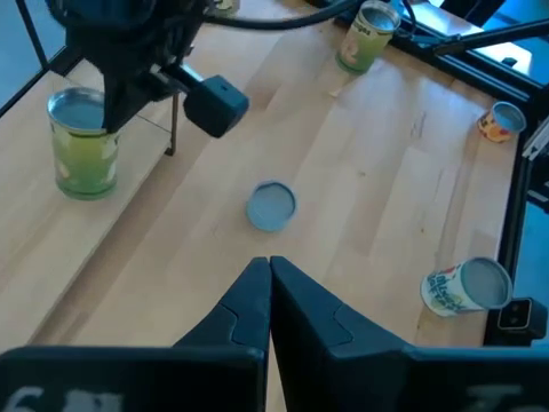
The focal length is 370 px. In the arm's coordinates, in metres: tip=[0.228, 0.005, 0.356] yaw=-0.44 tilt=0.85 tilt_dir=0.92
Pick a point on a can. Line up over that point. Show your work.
Can: at (84, 144)
Going straight down, the gripper lands at: (167, 369)
Error right in the image ≈ -0.109 m
Error up in the image ≈ 0.193 m
Image right, in the arm's axes = (cos(yaw), sin(yaw)) = (cos(-0.44), sin(-0.44)) = (0.905, -0.426)
Image up, in the arm's axes = (-sin(yaw), cos(yaw)) = (0.426, 0.905)
Move = error right * image right + error up * image up = -0.109 * (0.905, -0.426) + 0.193 * (0.426, 0.905) = (-0.016, 0.221) m
Target = tip + move = (0.228, 0.005) + (-0.016, 0.221) = (0.212, 0.226) m
Distance to move = sqrt((-0.016)^2 + 0.221^2) = 0.222 m
Lined up before the move (within 0.02 m)? 0.222 >= 0.02, so no
